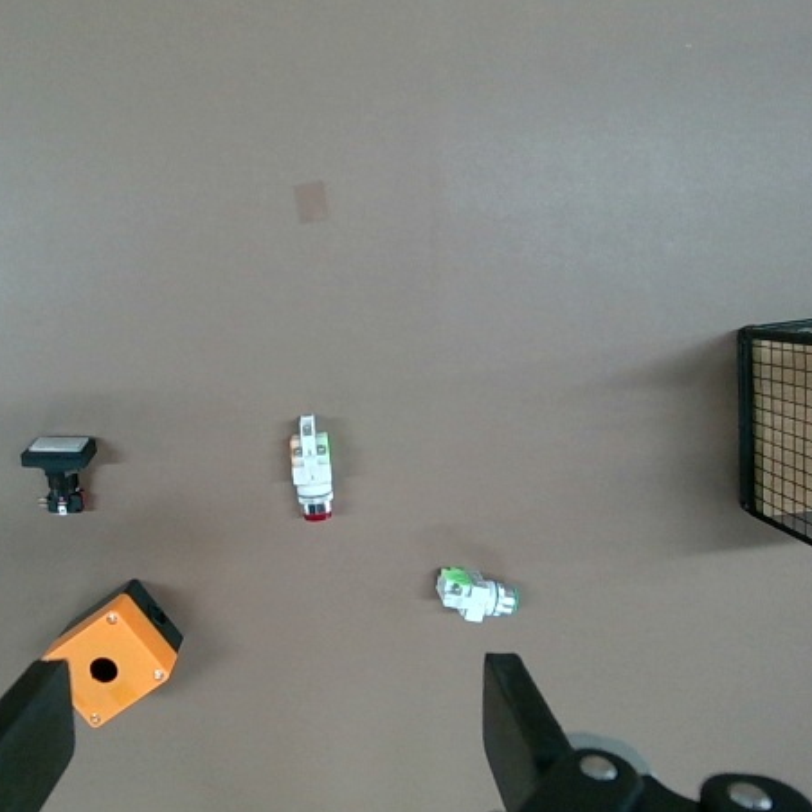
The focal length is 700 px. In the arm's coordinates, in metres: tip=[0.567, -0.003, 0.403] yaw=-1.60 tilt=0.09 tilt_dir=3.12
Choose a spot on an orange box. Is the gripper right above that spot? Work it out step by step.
Orange box: pixel (114, 650)
Going straight down, the gripper lands at: (313, 396)
Offset right in the image: about -0.157 m
Offset up in the image: about -0.186 m
Image right, in the arm's axes = (cos(yaw), sin(yaw)) = (cos(-1.60), sin(-1.60)) = (-0.029, -1.000)
Image up, in the arm's axes = (-sin(yaw), cos(yaw)) = (1.000, -0.029)
Move = offset right * image right + offset up * image up = -0.157 * (-0.029, -1.000) + (-0.186) * (1.000, -0.029) = (-0.181, 0.162) m
Target = tip + move = (0.567, -0.003) + (-0.181, 0.162) = (0.386, 0.159) m
Distance to move = sqrt((-0.181)^2 + 0.162^2) = 0.243 m
Lined up (within 0.02 m)? 0.243 >= 0.02, so no
